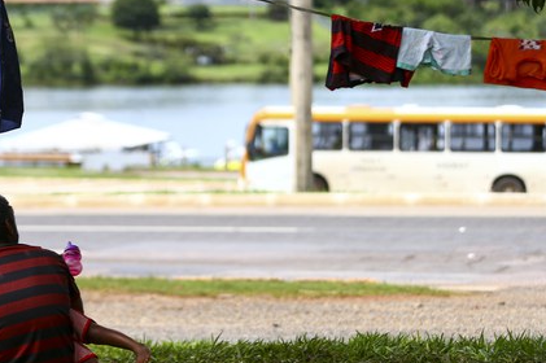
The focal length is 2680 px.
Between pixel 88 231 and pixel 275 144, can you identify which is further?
pixel 275 144

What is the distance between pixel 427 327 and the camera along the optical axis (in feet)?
68.6

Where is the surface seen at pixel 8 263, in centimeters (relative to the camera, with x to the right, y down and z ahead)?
(-127, 40, 1289)

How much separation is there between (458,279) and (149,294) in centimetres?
424

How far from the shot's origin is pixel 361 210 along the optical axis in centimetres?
4393

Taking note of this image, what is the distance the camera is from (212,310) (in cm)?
2368

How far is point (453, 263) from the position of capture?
31.5 m

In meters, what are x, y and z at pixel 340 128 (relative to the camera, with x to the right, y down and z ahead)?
(1.50, -1.17, 59.64)

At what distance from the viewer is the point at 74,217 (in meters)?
44.0

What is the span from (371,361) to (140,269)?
17278mm

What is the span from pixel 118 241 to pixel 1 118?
2441 centimetres

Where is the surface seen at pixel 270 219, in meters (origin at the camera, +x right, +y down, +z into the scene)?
(-0.04, 0.59, 41.41)

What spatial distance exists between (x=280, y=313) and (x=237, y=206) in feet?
74.5

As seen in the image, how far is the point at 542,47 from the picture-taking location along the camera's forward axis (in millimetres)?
16956

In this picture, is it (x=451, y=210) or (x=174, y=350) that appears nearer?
(x=174, y=350)

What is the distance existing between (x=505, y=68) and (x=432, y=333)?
3366 millimetres

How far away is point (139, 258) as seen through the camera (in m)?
33.6

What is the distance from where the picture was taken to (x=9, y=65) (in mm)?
12990

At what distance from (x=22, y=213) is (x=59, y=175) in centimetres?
2180

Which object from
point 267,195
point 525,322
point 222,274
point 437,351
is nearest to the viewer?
point 437,351

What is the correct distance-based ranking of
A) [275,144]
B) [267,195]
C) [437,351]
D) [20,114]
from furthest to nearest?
[275,144] > [267,195] > [437,351] > [20,114]

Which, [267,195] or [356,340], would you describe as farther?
[267,195]

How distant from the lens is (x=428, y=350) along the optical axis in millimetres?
15420
